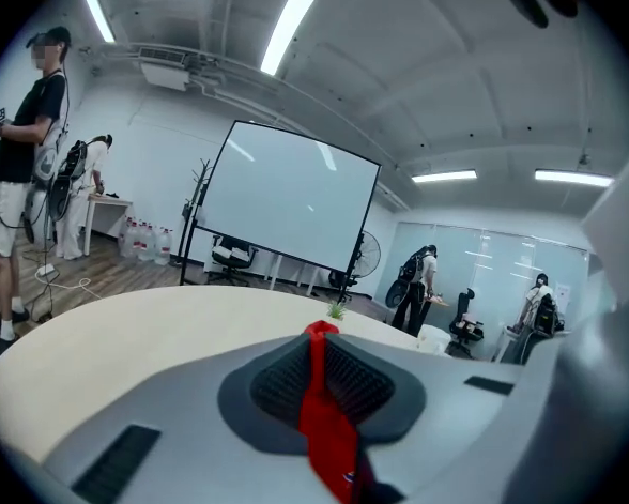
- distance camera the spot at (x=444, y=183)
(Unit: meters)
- ~3.21 m.
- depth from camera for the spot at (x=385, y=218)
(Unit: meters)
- ~4.21 m.
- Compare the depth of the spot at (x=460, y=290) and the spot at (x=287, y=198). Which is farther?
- The spot at (x=460, y=290).
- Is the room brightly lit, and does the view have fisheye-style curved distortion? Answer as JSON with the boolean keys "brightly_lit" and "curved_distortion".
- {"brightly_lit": true, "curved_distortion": true}
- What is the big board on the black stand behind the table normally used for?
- It is normally used for writing or showing things so that people in the room can see them.
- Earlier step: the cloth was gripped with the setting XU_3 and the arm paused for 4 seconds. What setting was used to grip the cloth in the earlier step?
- The cloth was gripped with the setting XU_3.
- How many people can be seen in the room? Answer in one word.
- Four
